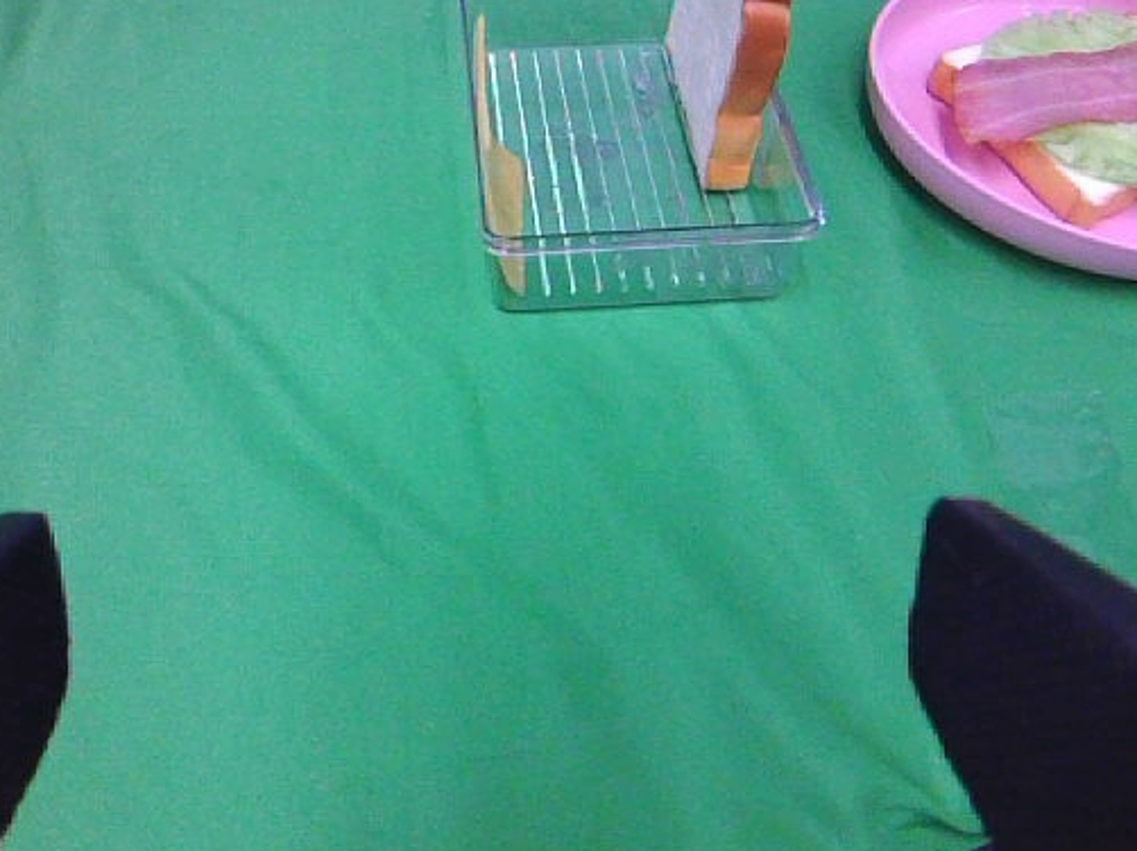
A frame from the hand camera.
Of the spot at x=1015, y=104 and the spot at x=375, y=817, the spot at x=1015, y=104 is higher.
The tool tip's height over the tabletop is 0.246 m.
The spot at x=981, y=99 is 0.035 m above the tabletop.
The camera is 0.360 m above the tabletop.
